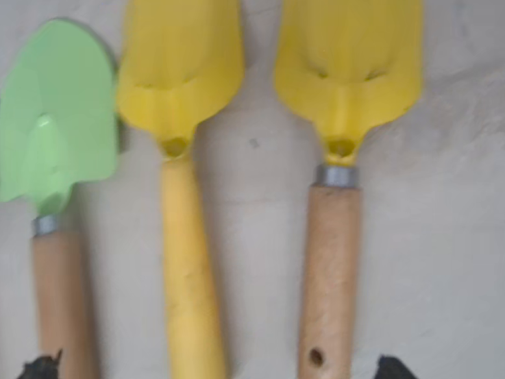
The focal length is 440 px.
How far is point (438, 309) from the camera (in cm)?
18.9
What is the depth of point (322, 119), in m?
0.188
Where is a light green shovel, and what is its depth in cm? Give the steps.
Position in the image: (57, 100)
Edges: (56, 20), (56, 354)
Apparent span = 354 − 20 = 334 px
True span ≈ 16.5 cm
Depth = focal length × true span ÷ apparent span = 440 × 16.5 ÷ 334 = 21.7 cm
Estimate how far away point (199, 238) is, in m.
0.190
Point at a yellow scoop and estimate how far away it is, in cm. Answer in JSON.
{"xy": [182, 65], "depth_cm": 20.3}
